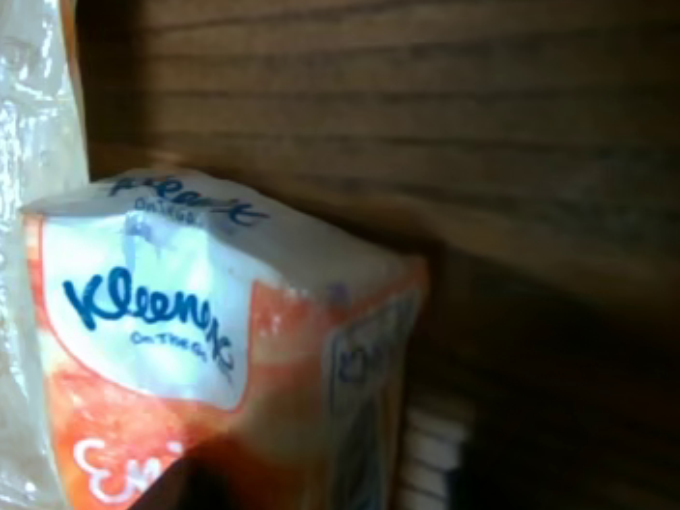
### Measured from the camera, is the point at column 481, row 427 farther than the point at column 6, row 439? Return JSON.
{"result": false}

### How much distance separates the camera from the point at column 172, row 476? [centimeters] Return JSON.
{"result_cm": 8.4}

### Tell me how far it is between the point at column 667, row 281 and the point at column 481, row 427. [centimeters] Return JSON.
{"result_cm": 3.4}

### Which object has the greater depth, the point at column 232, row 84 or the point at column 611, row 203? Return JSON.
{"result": "point at column 232, row 84"}

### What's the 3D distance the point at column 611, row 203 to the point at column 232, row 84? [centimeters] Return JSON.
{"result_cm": 5.9}

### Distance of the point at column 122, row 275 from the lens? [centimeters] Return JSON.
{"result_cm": 8.1}

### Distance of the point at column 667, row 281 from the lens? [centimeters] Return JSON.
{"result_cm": 7.4}

